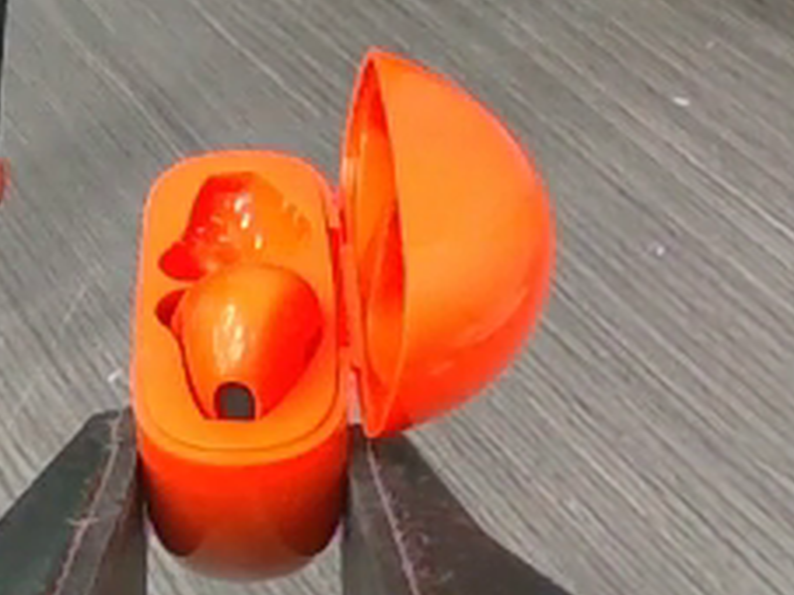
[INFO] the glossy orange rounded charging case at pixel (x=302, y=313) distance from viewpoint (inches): 5.0
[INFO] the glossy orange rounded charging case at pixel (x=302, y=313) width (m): 0.046
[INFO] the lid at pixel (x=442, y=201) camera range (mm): 121
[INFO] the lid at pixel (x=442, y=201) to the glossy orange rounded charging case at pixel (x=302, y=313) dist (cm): 1.7
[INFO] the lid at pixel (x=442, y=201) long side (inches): 1.2
